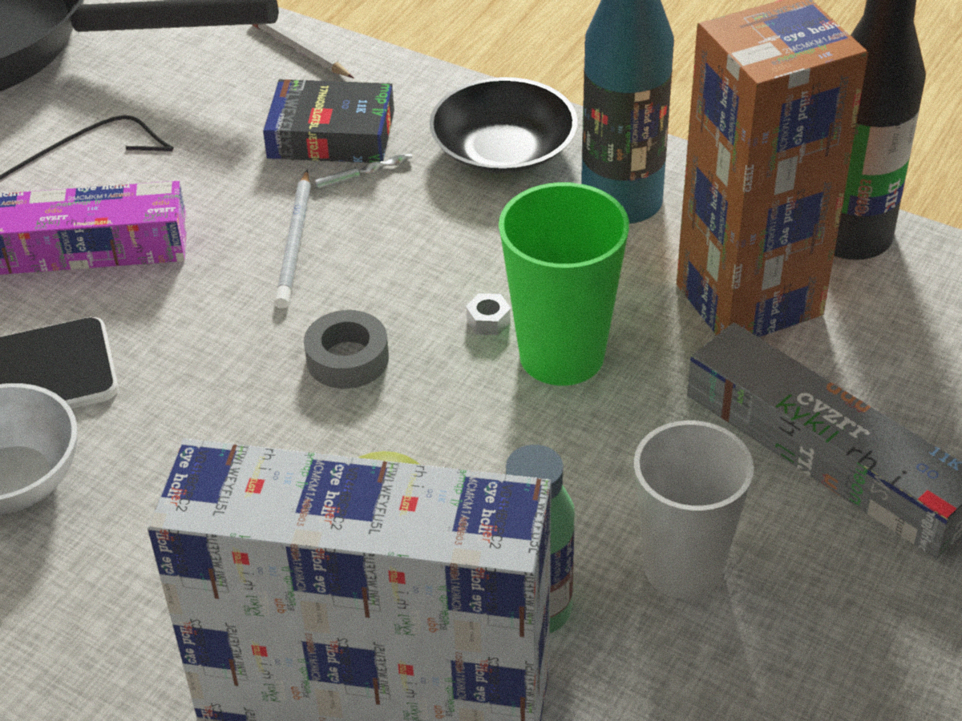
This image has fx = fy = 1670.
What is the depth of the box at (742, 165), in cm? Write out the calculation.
Real size ≈ 10.1 cm
Edge pixels: (686, 161), (847, 174)
Size in the image = sqrt((847 - 686)^2 + (174 - 161)^2) = 162 px
Distance from the camera = focal length * real size / size in the image = 1670 * 10.1 / 162 = 104.1 cm
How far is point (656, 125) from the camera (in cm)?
114.1
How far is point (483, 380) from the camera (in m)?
1.09
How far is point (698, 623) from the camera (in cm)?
94.9
